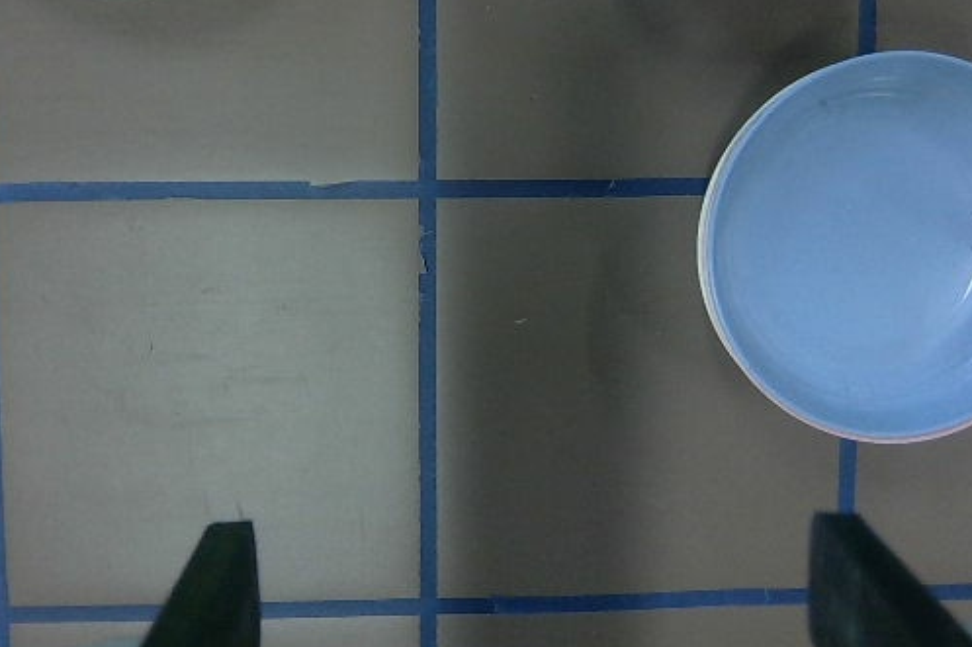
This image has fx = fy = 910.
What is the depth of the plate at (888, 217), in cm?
48.2
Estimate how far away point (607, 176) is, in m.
0.50
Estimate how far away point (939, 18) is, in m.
0.50
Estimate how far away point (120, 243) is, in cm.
49.5
